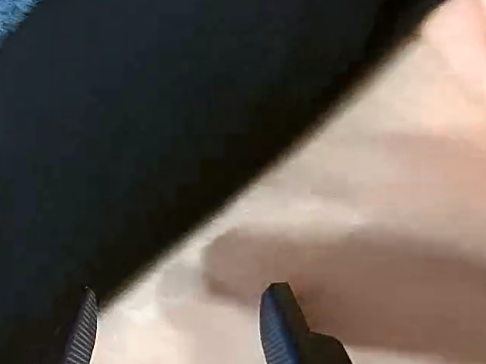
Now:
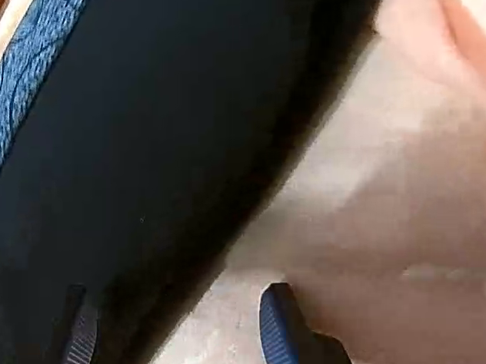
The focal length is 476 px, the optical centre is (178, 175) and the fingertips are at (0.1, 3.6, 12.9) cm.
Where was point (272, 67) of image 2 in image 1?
[324, 38]
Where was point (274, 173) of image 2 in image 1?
[290, 140]
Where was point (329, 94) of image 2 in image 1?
[363, 79]
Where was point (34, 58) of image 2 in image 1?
out of view
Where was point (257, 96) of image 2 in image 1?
[294, 63]
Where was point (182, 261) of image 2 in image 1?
[175, 205]
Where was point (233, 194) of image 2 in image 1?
[241, 151]
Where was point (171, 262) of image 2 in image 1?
[165, 205]
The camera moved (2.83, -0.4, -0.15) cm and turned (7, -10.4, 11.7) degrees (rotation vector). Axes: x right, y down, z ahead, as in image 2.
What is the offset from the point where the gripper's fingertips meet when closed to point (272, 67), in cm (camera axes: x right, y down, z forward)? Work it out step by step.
Match in image 1: (324, 38)
Lens distortion: large, but it mostly cancels out here
Corrected for the turn = (324, 38) rotated by (-7, 10.4, -11.7) degrees = (391, 55)
Shift in x = 391 - 272 = 119 px
Pixels from centre = 391 - 178 = 213 px
Depth = (focal length * move right - pixels from centre * move ahead) / shift = (476 * 2.83 - 213 * (-0.15)) / 119 = (1347.08 - (-31.95)) / 119 = 1379.03 / 119 = 11.6 cm
Right of the camera = (x - centre x) * depth / focal length = (272 - 178) * 11.6 / 476 = 2.3 cm
Down from the camera = (y - centre y) * depth / focal length = (67 - 175) * 11.6 / 476 = -2.6 cm
Offset = (right, down, depth) - fingertips = (2.3, -2.6, 11.6) - (0.1, 3.6, 12.9) = (2.2, -6.2, -1.3) cm
Between the fingers? no
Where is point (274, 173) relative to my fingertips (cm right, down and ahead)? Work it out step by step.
Match in image 1: (290, 140)
Lens distortion: small
Corrected for the turn = (290, 140) rotated by (-7, 10.4, -11.7) degrees = (381, 165)
Shift in x = 381 - 274 = 107 px
Pixels from centre = 381 - 178 = 203 px
Depth = (focal length * move right - pixels from centre * move ahead) / shift = (476 * 2.83 - 203 * (-0.15)) / 107 = (1347.08 - (-30.45)) / 107 = 1377.53 / 107 = 12.9 cm
Right of the camera = (x - centre x) * depth / focal length = (274 - 178) * 12.9 / 476 = 2.6 cm
Down from the camera = (y - centre y) * depth / focal length = (173 - 175) * 12.9 / 476 = -0.1 cm
Offset = (right, down, depth) - fingertips = (2.6, -0.1, 12.9) - (0.1, 3.6, 12.9) = (2.5, -3.7, 0.0) cm
Between the fingers? no
